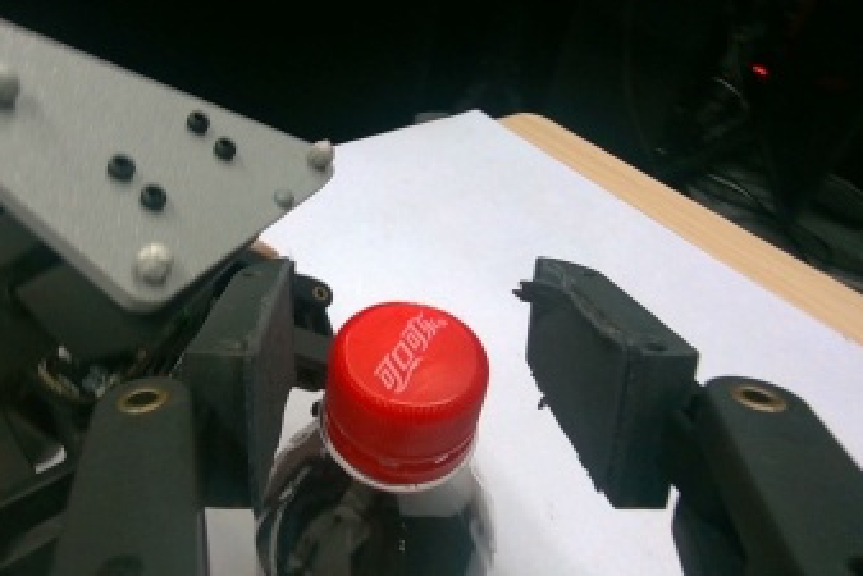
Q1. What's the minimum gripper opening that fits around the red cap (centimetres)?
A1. 3.0

